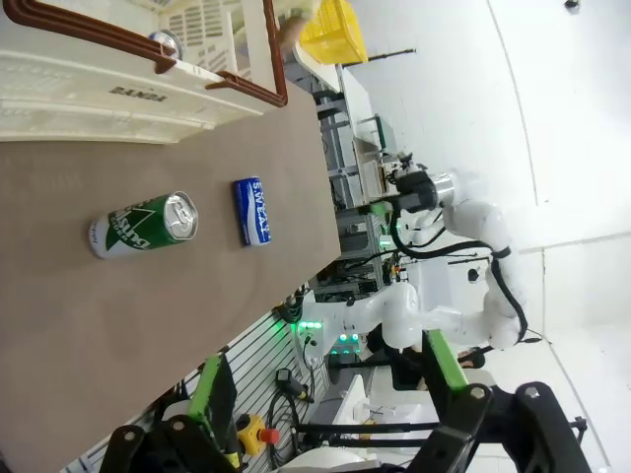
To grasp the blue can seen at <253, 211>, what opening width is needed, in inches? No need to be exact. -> 2
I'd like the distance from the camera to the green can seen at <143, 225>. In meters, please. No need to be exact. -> 0.33
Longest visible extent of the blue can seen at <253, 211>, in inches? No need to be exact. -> 5
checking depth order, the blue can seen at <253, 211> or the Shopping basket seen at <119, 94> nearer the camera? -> Shopping basket
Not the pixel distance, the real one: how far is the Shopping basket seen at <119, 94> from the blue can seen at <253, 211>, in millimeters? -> 411
